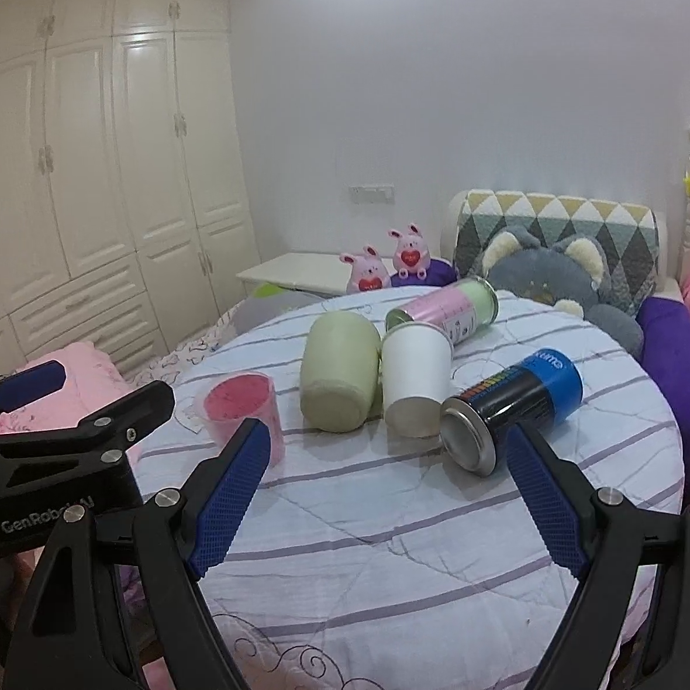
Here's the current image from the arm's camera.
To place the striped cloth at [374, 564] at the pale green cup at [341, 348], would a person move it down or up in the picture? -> Up.
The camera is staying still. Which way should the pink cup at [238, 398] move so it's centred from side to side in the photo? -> Right.
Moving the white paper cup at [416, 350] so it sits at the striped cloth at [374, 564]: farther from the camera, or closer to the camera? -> Closer.
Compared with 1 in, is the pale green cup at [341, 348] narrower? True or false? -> False.
